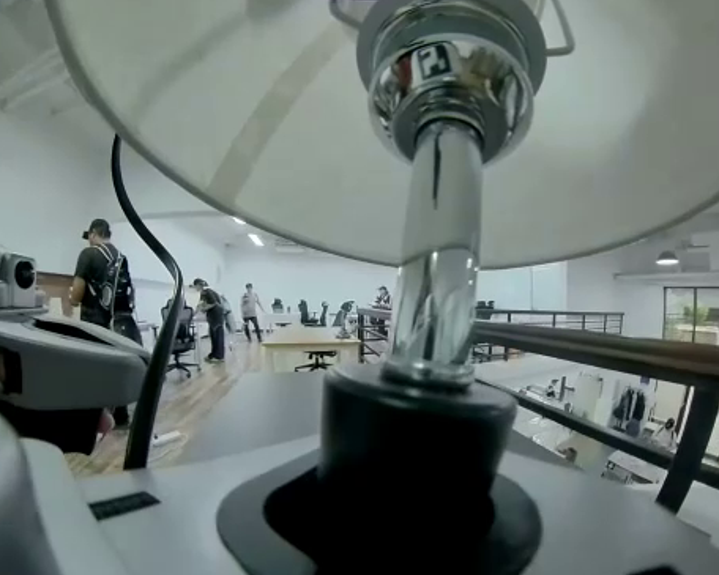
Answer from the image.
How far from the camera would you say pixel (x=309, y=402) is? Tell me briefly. Pixel (x=309, y=402) has a depth from the camera of 28.3 inches.
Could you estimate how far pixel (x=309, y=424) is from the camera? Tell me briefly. Relative to the camera, pixel (x=309, y=424) sits at a depth of 22.6 inches.
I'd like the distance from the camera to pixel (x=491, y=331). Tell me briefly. From where the picture was taken, pixel (x=491, y=331) is about 27.8 inches away.
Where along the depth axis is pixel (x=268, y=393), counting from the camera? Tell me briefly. Along the camera's viewing axis, pixel (x=268, y=393) is 31.4 inches out.
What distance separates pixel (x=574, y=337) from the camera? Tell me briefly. From the lens, pixel (x=574, y=337) is about 16.6 inches away.
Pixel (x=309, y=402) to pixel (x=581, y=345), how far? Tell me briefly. The segment joining pixel (x=309, y=402) and pixel (x=581, y=345) has a length of 31.0 inches.
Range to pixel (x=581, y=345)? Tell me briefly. Pixel (x=581, y=345) sits 15.7 inches from the camera.
